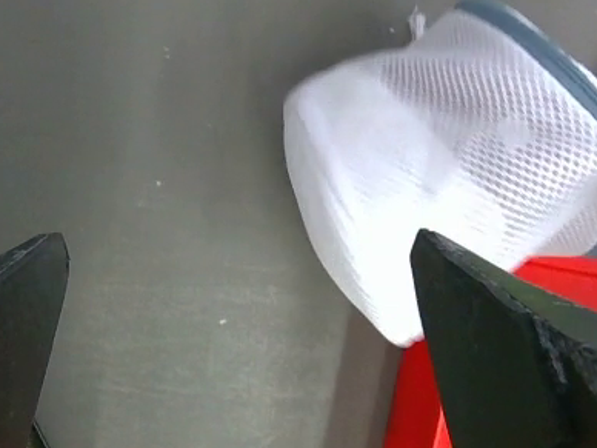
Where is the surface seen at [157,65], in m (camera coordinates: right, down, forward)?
(-0.093, -0.105, 0.383)

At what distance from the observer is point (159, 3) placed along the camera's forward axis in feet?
1.241

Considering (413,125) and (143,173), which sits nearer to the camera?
(413,125)

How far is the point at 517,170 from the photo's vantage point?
0.284 meters

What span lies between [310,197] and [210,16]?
0.164m

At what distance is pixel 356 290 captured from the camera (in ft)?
0.989

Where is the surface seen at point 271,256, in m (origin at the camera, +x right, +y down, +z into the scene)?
(-0.020, 0.022, 0.433)

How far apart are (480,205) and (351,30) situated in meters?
0.199

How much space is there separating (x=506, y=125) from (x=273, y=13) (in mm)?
196

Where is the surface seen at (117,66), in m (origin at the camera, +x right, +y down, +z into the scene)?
(-0.117, -0.102, 0.374)

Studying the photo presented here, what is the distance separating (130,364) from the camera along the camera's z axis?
1.326 ft

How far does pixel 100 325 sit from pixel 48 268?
0.912 ft

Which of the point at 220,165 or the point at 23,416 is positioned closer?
the point at 23,416

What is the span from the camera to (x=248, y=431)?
44.4 centimetres

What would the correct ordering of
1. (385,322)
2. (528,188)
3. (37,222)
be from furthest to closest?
(37,222) → (385,322) → (528,188)

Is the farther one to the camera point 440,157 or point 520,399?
point 440,157

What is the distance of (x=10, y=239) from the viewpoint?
363mm

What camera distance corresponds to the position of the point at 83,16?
1.185 feet

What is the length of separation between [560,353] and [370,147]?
0.721 ft

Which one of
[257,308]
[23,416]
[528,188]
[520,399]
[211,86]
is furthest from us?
[257,308]

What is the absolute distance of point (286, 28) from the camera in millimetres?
414

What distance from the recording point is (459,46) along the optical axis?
307 millimetres

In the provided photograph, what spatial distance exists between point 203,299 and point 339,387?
0.419 ft
